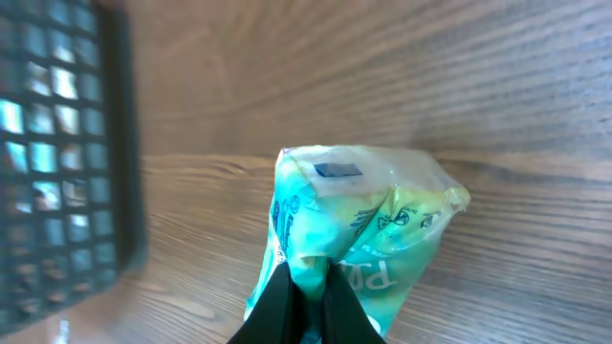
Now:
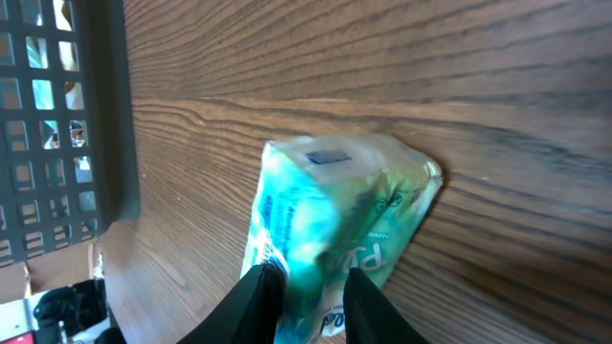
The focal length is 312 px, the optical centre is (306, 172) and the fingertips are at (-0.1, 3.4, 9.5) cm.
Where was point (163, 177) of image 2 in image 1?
[186, 221]
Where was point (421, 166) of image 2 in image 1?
[442, 191]
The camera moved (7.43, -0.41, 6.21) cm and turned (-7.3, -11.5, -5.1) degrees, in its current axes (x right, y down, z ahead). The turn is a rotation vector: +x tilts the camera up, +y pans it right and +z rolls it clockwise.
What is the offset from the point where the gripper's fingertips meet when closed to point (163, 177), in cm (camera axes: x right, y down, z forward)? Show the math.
Same point in image 1: (186, 221)
Lens distortion: small
Without the rotation = (186, 221) rotated by (7.3, 11.5, 5.1) degrees = (252, 172)
Disparity in x = 252 - 163 = 89 px
Pixels from centre = 252 - 306 = -54 px
Depth = (focal length · move right - pixels from centre · move ahead) / disparity = (312 · 7.43 - (-54) · 6.21) / 89 = (2318.16 - (-335.34)) / 89 = 2653.5 / 89 = 29.8 cm
Right of the camera ≈ -13.9 cm
Down from the camera ≈ 0.4 cm
From the fingertips = (right, down, depth) - fingertips = (-13.9, 0.4, 29.8) - (-0.1, 3.4, 9.5) = (-13.8, -3.0, 20.3) cm
Between the fingers? no
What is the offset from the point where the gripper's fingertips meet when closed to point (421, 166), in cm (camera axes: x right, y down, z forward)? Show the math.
Same point in image 1: (442, 191)
Lens distortion: small
Without the rotation = (442, 191) rotated by (7.3, 11.5, 5.1) degrees = (524, 167)
Disparity in x = 524 - 421 = 103 px
Pixels from centre = 524 - 306 = 218 px
Depth = (focal length · move right - pixels from centre · move ahead) / disparity = (312 · 7.43 - 218 · 6.21) / 103 = (2318.16 - 1353.78) / 103 = 964.38 / 103 = 9.4 cm
Right of the camera = (x - centre x) · depth / focal length = (421 - 306) · 9.4 / 312 = 3.5 cm
Down from the camera = (y - centre y) · depth / focal length = (166 - 172) · 9.4 / 312 = -0.2 cm
From the fingertips = (right, down, depth) - fingertips = (3.5, -0.2, 9.4) - (-0.1, 3.4, 9.5) = (3.6, -3.6, -0.1) cm
Between the fingers? no
